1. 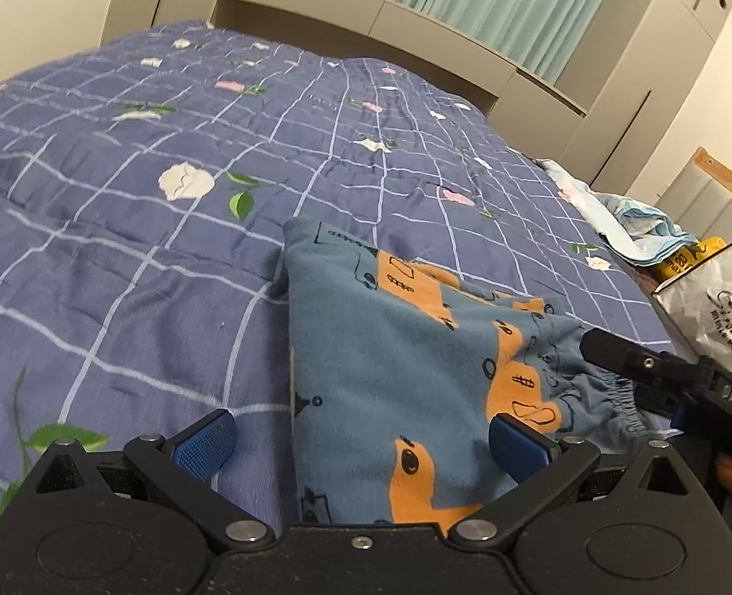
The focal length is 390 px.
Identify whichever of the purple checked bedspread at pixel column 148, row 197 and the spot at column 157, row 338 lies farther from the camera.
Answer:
purple checked bedspread at pixel column 148, row 197
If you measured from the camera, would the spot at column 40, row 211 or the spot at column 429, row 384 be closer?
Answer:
spot at column 429, row 384
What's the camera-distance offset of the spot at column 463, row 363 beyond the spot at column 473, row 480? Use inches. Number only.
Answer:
1.4
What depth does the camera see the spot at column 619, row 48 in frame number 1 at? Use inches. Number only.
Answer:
56.6
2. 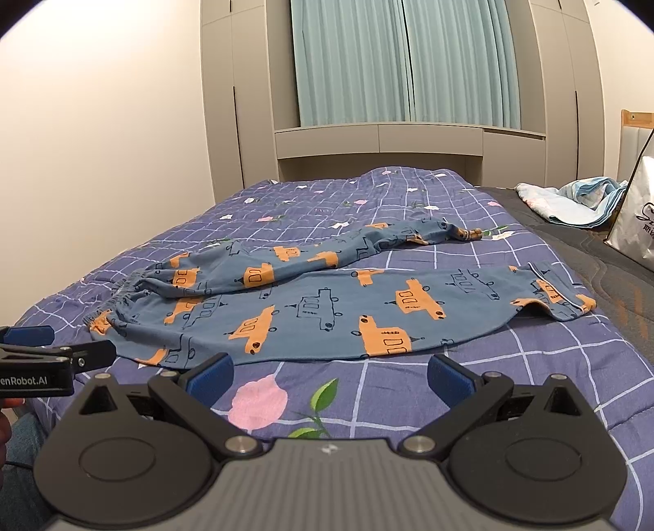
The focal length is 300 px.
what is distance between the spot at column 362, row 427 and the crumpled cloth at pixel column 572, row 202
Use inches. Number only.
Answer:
45.1
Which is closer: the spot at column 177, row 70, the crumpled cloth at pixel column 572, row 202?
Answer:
crumpled cloth at pixel column 572, row 202
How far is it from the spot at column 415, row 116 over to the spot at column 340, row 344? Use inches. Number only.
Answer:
90.3
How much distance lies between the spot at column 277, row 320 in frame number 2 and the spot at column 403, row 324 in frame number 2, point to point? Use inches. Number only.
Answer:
5.0
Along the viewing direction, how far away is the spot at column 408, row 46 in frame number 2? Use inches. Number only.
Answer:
69.3
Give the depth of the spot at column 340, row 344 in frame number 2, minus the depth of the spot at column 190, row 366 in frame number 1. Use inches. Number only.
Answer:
4.3
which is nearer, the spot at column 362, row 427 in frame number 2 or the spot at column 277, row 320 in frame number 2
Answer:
spot at column 362, row 427 in frame number 2
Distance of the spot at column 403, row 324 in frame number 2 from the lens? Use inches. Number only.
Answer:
11.5
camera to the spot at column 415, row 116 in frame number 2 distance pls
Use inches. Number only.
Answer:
79.3
